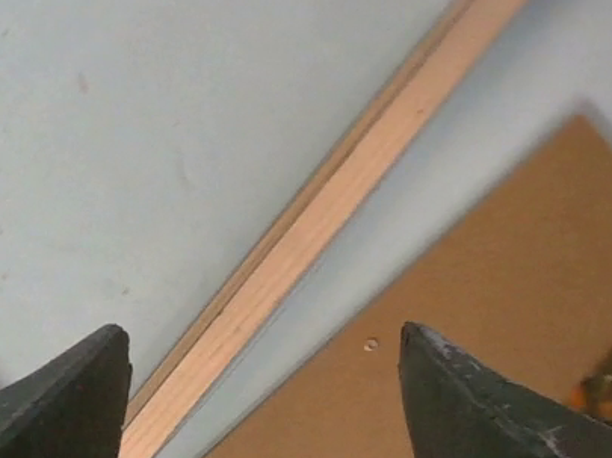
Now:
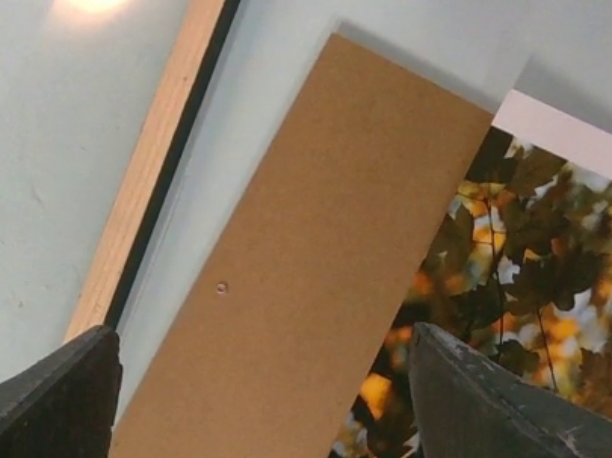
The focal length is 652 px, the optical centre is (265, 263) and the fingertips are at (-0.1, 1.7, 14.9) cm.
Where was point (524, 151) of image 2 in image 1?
out of view
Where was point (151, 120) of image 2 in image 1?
[368, 144]
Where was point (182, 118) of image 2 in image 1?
[400, 153]
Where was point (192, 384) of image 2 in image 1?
[305, 435]
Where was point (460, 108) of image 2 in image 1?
out of view
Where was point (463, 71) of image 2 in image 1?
out of view
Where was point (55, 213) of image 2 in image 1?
[201, 203]
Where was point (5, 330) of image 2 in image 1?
[99, 315]
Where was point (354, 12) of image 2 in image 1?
[601, 98]
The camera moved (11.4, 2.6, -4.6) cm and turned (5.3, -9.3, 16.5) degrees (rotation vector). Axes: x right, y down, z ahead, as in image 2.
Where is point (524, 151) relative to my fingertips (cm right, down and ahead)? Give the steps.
Same point in image 1: out of view, so can't triangulate
Estimated depth: about 26.8 cm
Right of the camera = (x - centre x) * depth / focal length = (524 - 265) * 26.8 / 652 = 10.6 cm
Down from the camera = (y - centre y) * depth / focal length = (151 - 263) * 26.8 / 652 = -4.6 cm
From the fingertips = (right, down, depth) - fingertips = (10.6, -4.6, 26.8) - (-0.1, 1.7, 14.9) = (10.7, -6.3, 11.9) cm
Is that point where the fingertips would close? no
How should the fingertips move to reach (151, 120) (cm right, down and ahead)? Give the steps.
Same point in image 1: (368, 144)
Lens distortion: small
Corrected for the turn = (368, 144) rotated by (-5.3, 9.3, -16.5) degrees = (446, 162)
Shift in x = 446 - 151 = 295 px
Pixels from centre = 446 - 265 = 181 px
Depth = (focal length * move right - pixels from centre * move ahead) / shift = (652 * 11.4 - 181 * (-4.6)) / 295 = (7432.8 - (-832.6)) / 295 = 8265.4 / 295 = 28.0 cm
Right of the camera = (x - centre x) * depth / focal length = (151 - 265) * 28.0 / 652 = -4.9 cm
Down from the camera = (y - centre y) * depth / focal length = (120 - 263) * 28.0 / 652 = -6.1 cm
From the fingertips = (right, down, depth) - fingertips = (-4.9, -6.1, 28.0) - (-0.1, 1.7, 14.9) = (-4.8, -7.8, 13.1) cm
Is that point where the fingertips would close? no
